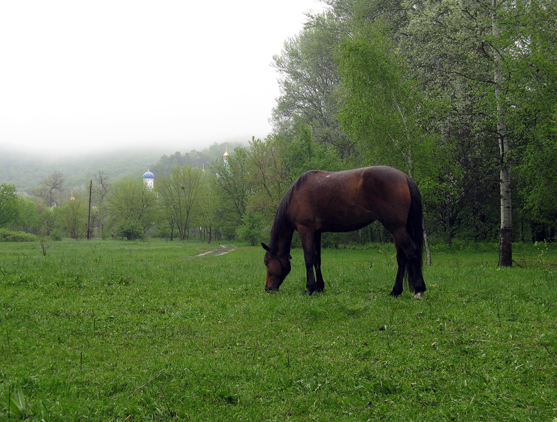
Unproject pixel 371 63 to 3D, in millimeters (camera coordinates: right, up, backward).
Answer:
(4003, 6375, -15680)

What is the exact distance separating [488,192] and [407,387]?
24.6m

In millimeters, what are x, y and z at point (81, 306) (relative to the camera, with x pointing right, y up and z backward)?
(-3399, -1656, -6273)

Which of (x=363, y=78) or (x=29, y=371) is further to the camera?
(x=363, y=78)

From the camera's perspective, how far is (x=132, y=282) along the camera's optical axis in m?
8.56

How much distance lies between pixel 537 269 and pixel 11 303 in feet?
42.8

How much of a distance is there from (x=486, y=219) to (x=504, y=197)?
46.9 ft

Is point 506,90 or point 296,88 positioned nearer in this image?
point 506,90

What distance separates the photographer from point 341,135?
104 feet

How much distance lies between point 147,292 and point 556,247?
24.5 meters

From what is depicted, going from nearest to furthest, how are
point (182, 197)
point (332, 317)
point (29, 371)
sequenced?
point (29, 371)
point (332, 317)
point (182, 197)

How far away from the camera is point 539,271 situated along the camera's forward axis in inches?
400

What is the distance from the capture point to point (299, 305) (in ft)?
20.4

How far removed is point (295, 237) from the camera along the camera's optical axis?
104ft

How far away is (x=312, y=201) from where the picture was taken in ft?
25.3

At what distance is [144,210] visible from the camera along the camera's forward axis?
205ft

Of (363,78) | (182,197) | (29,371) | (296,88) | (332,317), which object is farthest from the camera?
(182,197)

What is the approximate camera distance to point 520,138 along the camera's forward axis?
1443 cm

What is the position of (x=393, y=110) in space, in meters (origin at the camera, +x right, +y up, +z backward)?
(5.11, 4.47, -16.14)

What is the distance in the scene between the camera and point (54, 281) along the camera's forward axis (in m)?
7.91

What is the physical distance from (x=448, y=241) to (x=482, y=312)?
72.3 feet

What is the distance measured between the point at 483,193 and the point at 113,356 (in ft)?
82.3
